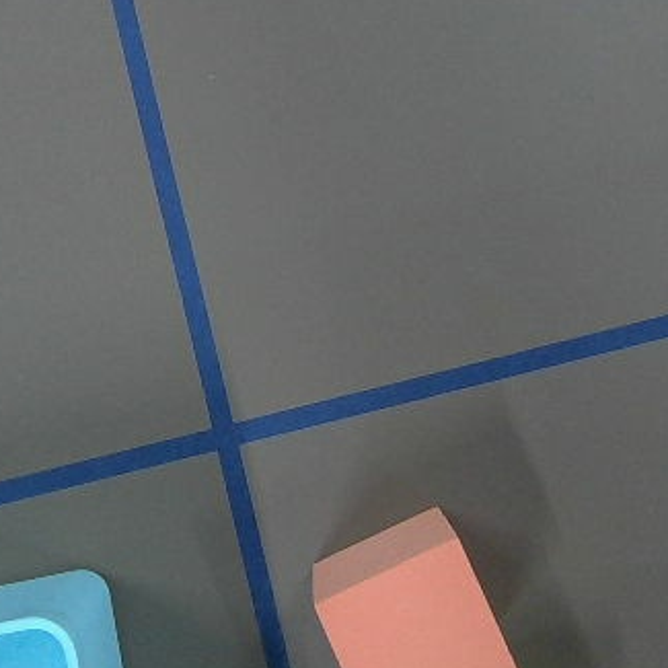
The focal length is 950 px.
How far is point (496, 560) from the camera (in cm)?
43.4
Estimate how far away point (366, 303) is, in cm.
44.3
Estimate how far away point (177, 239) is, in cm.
44.5
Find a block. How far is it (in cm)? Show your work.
Location: (405, 617)
Endpoints: (338, 659), (482, 594)
Size in the image = sqrt((482 - 338)^2 + (659 - 594)^2) = 158 px
True size ≈ 6.2 cm
Distance from the camera = focal length * true size / size in the image = 950 * 6.2 / 158 = 37.3 cm
